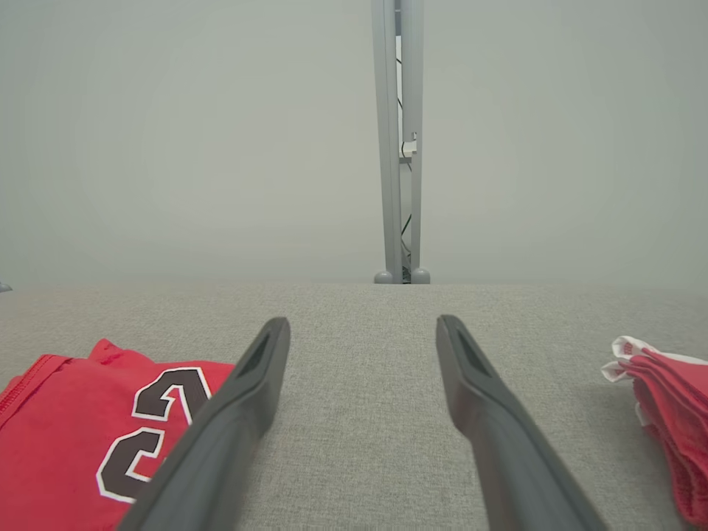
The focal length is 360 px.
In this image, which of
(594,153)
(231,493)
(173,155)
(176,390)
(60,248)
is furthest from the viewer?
(60,248)

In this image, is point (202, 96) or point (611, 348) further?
point (202, 96)

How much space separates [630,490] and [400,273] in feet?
1.95

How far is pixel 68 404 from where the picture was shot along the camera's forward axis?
24.0cm

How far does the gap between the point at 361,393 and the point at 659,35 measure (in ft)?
2.20

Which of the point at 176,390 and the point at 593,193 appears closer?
the point at 176,390

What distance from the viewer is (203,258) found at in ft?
2.67

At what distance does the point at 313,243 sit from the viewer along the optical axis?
0.76 metres

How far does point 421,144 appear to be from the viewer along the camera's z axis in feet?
2.17

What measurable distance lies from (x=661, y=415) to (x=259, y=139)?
2.242ft

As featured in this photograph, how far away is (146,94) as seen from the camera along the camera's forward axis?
682 millimetres

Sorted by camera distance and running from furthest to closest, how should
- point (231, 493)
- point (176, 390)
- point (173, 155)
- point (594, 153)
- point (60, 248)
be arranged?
point (60, 248) → point (173, 155) → point (594, 153) → point (176, 390) → point (231, 493)

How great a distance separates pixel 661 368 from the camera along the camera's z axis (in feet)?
0.67

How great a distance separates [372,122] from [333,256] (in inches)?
10.47

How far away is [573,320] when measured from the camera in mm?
358

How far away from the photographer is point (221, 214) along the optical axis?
0.76 m

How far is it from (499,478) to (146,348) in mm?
383

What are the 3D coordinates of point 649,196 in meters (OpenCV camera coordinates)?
(0.508, -0.119, 0.627)

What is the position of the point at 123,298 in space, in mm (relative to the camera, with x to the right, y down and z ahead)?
(-314, 45, 491)

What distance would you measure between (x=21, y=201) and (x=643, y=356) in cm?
111.4

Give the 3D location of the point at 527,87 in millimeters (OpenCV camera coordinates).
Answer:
(274, -283, 596)

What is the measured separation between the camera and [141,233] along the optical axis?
806 millimetres

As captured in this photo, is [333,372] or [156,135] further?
[156,135]
